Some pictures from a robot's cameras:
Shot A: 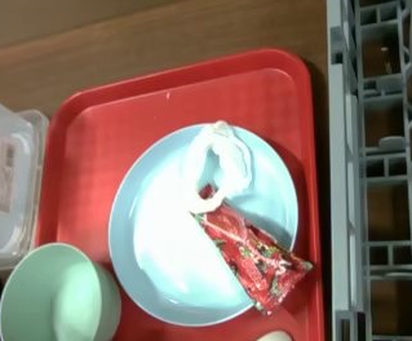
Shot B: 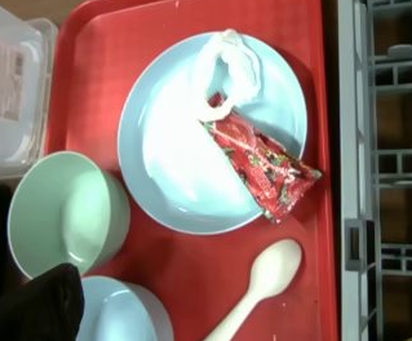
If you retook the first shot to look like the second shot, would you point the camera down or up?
down
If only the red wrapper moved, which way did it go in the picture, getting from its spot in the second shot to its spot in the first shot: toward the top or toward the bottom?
toward the bottom
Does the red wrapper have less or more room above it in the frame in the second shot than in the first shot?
less
